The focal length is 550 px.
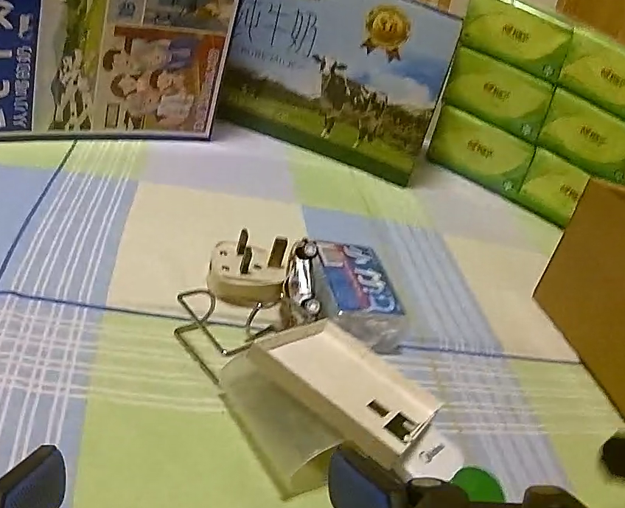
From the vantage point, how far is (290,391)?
24.9cm

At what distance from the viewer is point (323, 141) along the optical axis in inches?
23.99

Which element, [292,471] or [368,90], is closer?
[292,471]

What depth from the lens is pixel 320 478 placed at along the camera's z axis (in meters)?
0.256

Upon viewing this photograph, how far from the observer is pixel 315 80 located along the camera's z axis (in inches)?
22.81

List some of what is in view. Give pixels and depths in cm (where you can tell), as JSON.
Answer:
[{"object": "blue packet", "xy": [360, 290], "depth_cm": 35.5}, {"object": "white flip-lid box", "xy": [331, 393], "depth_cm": 26.4}, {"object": "beige plug", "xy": [246, 275], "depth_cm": 35.1}, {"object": "green-capped little jar", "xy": [478, 485]}, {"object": "wire clip", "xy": [205, 326]}]

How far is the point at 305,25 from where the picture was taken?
1.815ft

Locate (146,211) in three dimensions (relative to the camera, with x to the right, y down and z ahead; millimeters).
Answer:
(-129, -35, 419)

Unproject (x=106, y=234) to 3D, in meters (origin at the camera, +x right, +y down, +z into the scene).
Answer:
(-0.148, -0.016, 0.378)

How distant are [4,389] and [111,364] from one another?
0.061 meters

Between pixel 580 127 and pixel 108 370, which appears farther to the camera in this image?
pixel 580 127

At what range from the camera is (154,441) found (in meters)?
0.244

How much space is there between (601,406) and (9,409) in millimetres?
414

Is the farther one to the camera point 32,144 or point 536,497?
point 32,144

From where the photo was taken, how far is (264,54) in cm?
57.9

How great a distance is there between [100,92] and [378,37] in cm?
28.3

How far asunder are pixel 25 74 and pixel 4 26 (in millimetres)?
52

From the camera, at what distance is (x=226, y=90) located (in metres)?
0.611
